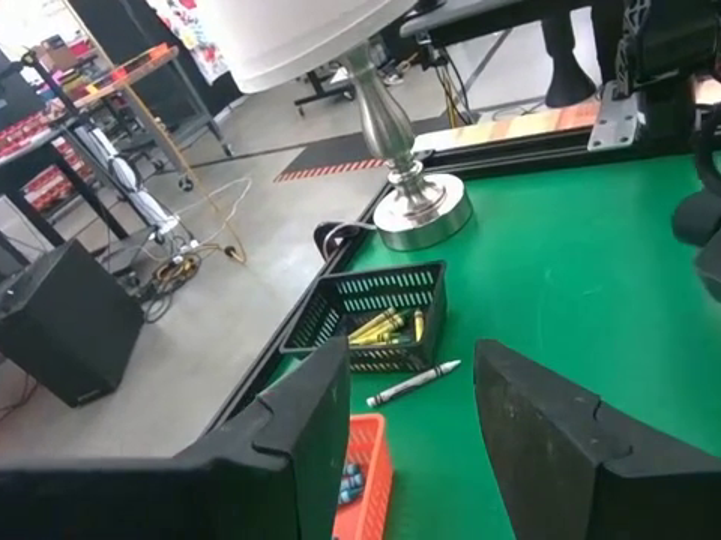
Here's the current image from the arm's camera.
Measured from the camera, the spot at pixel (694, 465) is 5.5 centimeters away.
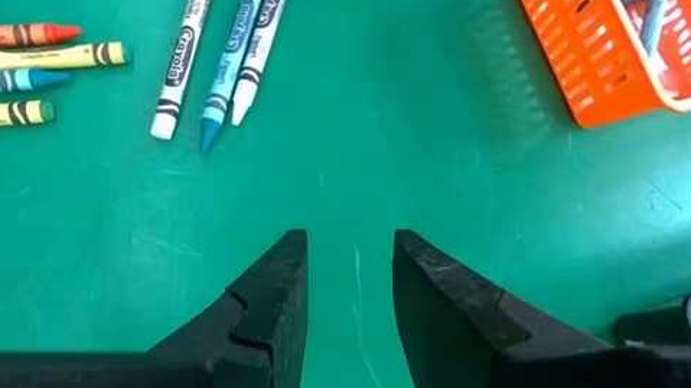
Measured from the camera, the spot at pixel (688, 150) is 24.2 centimeters away.
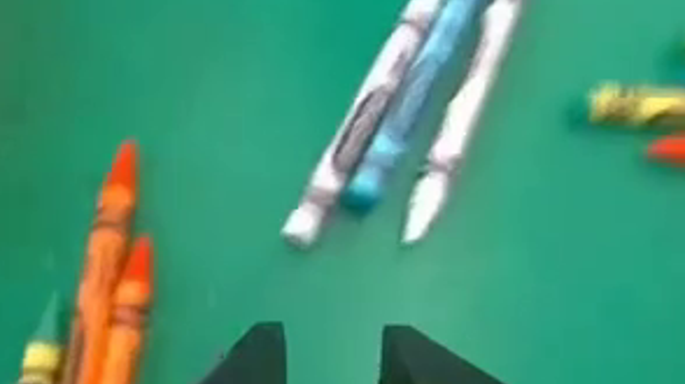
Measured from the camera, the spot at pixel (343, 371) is 18.7 centimeters away.
